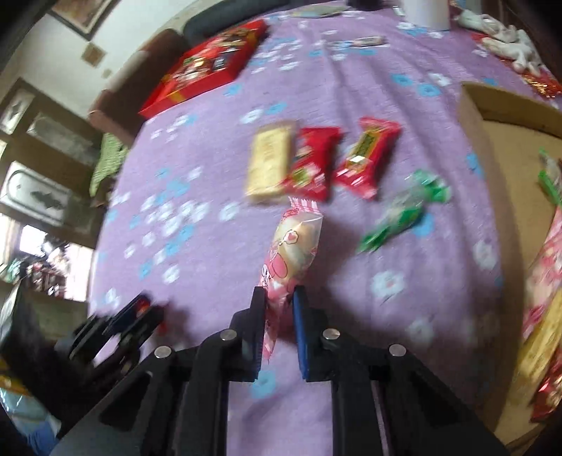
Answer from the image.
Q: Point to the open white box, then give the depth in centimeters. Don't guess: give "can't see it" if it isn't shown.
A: can't see it
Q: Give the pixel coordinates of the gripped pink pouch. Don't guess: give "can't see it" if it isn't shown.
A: (292, 256)
